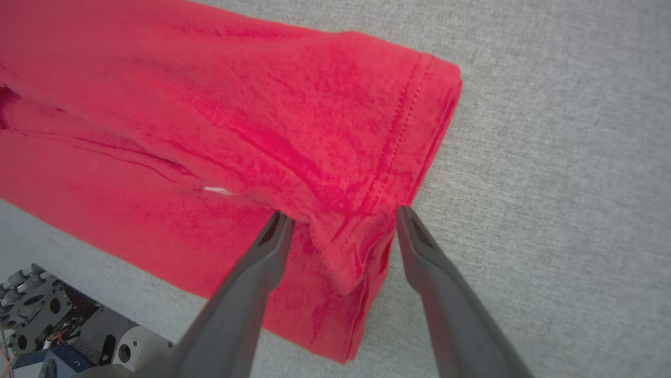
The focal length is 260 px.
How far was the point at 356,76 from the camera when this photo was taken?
0.109m

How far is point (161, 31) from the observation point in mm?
138

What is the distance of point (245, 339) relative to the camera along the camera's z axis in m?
0.063

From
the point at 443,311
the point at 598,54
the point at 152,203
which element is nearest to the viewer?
the point at 443,311

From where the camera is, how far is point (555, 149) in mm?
111

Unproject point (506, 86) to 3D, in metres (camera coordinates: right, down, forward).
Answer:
(0.079, -0.046, 0.115)

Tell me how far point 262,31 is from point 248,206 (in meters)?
0.088

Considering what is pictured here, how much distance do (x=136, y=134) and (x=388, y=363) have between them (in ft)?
0.588

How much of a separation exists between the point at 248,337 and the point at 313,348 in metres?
0.074

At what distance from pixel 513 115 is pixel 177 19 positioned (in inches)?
7.00

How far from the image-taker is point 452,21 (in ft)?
0.395

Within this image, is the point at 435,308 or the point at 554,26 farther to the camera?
the point at 554,26

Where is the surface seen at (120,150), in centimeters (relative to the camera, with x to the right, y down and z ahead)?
(-12.4, -2.1, 14.7)

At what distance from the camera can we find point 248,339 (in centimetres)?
6.5

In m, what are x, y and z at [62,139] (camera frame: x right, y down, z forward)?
(-0.174, -0.031, 0.158)

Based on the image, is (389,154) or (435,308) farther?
(389,154)

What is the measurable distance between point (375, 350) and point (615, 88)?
0.165m

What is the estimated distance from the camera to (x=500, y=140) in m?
0.115

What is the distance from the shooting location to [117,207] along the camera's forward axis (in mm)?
150

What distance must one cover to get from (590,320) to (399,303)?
84 mm

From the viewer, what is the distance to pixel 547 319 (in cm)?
11.2

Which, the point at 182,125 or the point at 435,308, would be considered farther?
the point at 182,125

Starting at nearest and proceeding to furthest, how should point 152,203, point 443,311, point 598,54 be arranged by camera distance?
point 443,311 → point 598,54 → point 152,203
